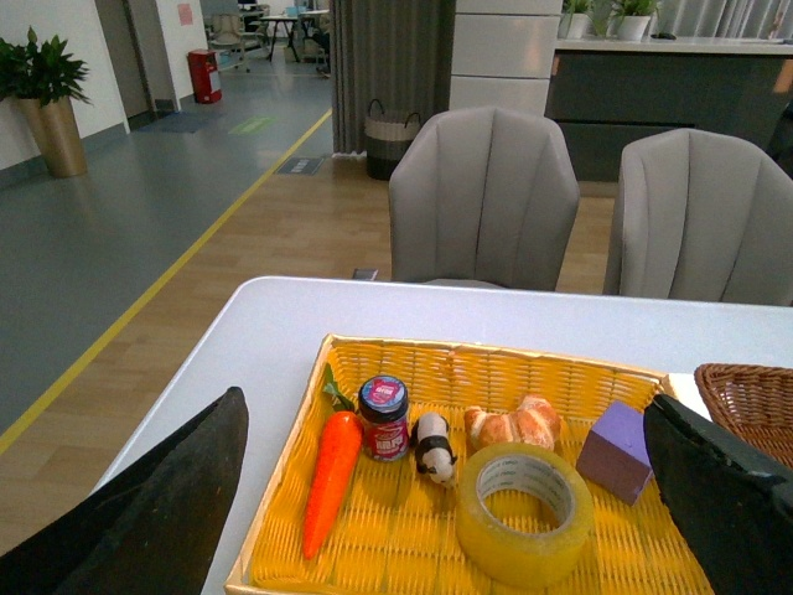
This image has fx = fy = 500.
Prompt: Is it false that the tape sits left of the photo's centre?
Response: Yes.

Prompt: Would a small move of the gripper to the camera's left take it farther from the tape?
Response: Yes.

